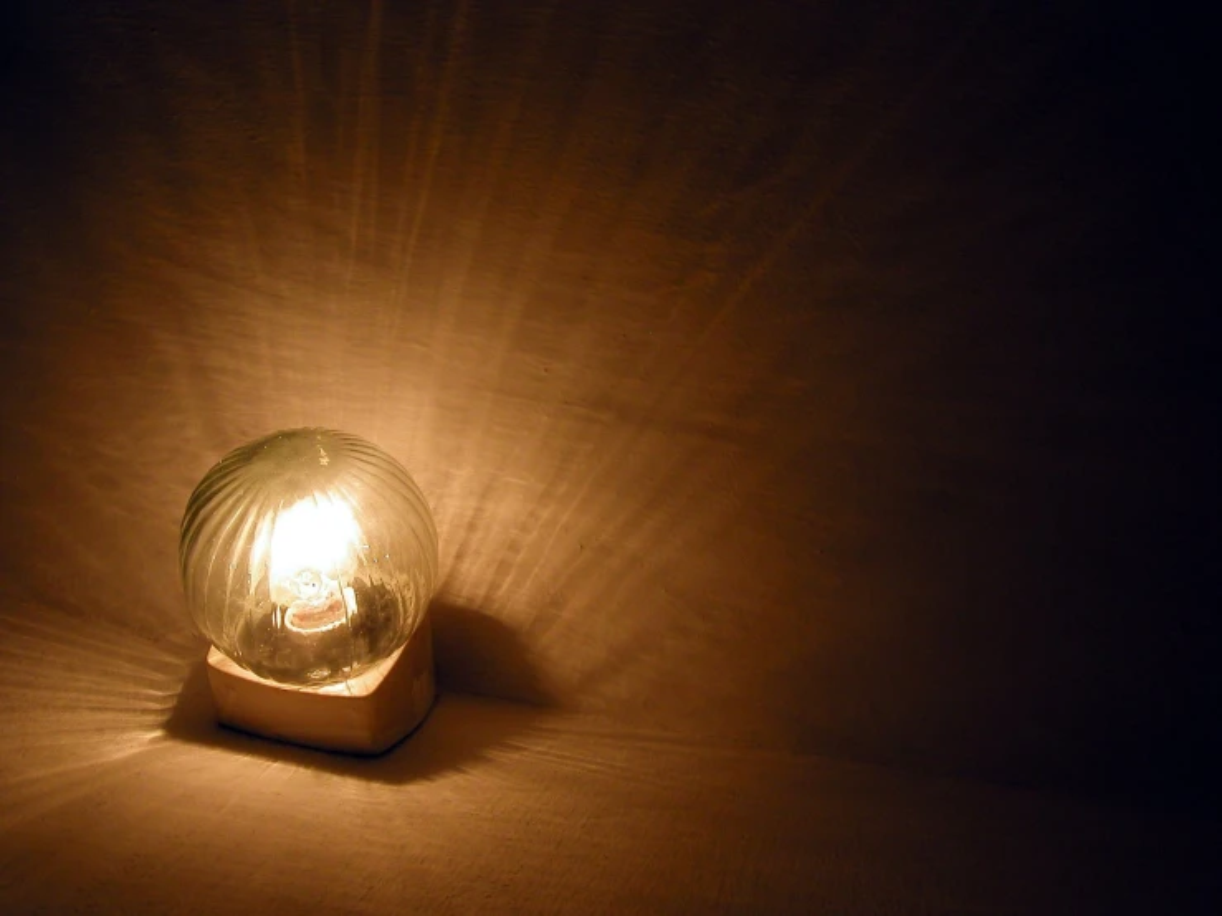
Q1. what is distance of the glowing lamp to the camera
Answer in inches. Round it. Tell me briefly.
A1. Looks like 22 inches.

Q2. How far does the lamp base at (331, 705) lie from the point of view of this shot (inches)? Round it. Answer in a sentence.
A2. That's 23 inches.

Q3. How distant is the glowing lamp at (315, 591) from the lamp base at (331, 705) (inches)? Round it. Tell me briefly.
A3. About 2 inches, straight-line.

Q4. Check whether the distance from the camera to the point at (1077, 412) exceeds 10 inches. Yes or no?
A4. Yes

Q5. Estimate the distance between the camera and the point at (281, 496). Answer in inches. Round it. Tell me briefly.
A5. About 22 inches from the camera.

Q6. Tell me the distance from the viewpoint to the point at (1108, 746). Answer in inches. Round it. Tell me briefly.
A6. Somewhere near 23 inches.

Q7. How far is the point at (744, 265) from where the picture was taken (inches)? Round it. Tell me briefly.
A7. Roughly 21 inches from the viewpoint.

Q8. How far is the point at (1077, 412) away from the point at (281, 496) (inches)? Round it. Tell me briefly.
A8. approx 13 inches

